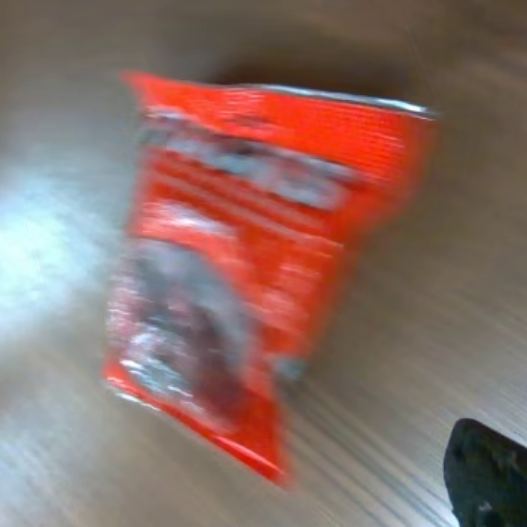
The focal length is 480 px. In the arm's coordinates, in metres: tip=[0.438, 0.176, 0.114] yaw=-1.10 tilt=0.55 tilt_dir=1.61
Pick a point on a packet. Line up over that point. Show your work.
Packet: at (279, 164)
Spot straight below the gripper: (356, 298)
Offset right in the picture ≈ -0.026 m
Offset up in the picture ≈ 0.053 m
Picture right, in the arm's axes = (cos(yaw), sin(yaw)) = (cos(-1.10), sin(-1.10)) = (0.454, -0.891)
Picture up, in the arm's axes = (-sin(yaw), cos(yaw)) = (0.891, 0.454)
Move = offset right × picture right + offset up × picture up = -0.026 × (0.454, -0.891) + 0.053 × (0.891, 0.454) = (0.035, 0.047) m
New position = tip + move = (0.438, 0.176) + (0.035, 0.047) = (0.473, 0.223) m
Length of the move = √(0.035² + 0.047²) = 0.059 m
Lined up already (within 0.02 m)? 0.059 ≥ 0.02, so no
